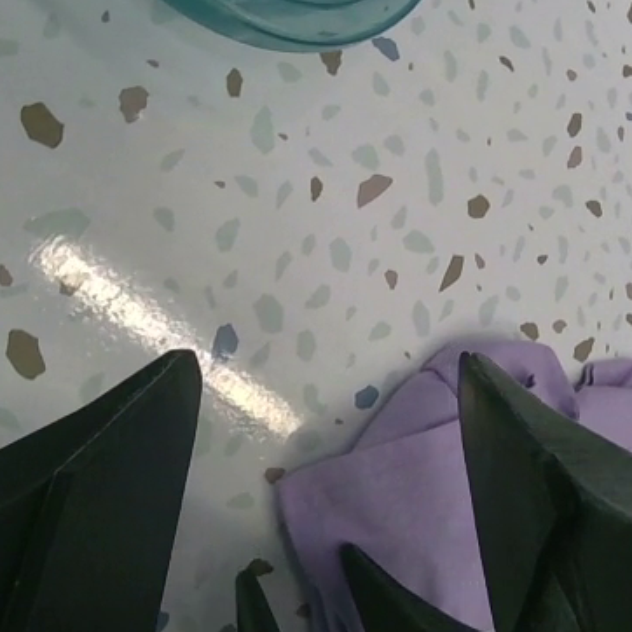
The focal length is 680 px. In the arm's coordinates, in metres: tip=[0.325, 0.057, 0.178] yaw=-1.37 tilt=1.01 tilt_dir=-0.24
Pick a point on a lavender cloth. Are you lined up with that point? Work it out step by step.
Lavender cloth: pixel (393, 496)
Going straight down, the gripper lands at: (111, 317)
Offset right in the picture ≈ 0.121 m
Offset up in the picture ≈ -0.087 m
Picture right, in the arm's axes = (cos(yaw), sin(yaw)) = (cos(-1.37), sin(-1.37)) = (0.199, -0.980)
Picture up, in the arm's axes = (-sin(yaw), cos(yaw)) = (0.980, 0.199)
Move = offset right × picture right + offset up × picture up = 0.121 × (0.199, -0.980) + (-0.087) × (0.980, 0.199) = (-0.061, -0.136) m
New position = tip + move = (0.325, 0.057) + (-0.061, -0.136) = (0.264, -0.079) m
Length of the move = √((-0.061)² + (-0.136)²) = 0.149 m
Lined up (within 0.02 m)? 0.149 ≥ 0.02, so no
